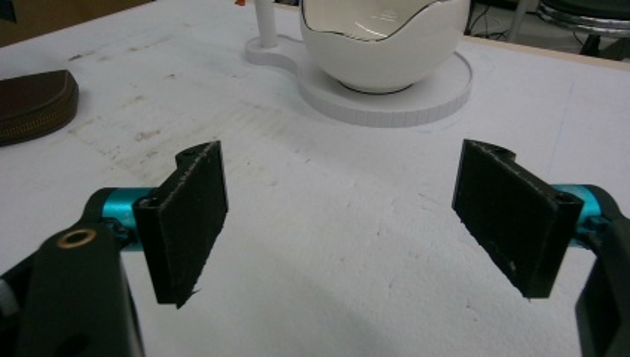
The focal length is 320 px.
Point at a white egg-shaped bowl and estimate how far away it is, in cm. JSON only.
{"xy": [379, 42], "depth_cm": 22.4}
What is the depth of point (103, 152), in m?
0.264
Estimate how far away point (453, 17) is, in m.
0.225
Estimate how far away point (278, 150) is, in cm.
25.1
